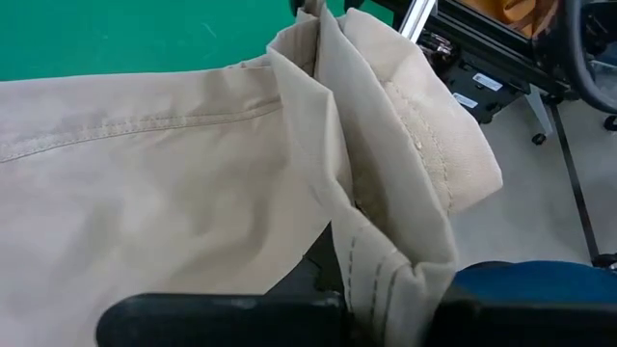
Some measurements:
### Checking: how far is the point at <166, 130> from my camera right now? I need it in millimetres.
224 mm

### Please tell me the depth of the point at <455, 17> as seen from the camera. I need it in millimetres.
426 mm

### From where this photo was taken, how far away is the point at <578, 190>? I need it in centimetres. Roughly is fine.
181 cm

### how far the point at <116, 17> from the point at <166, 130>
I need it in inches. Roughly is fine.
5 in

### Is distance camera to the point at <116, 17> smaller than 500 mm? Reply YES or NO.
YES

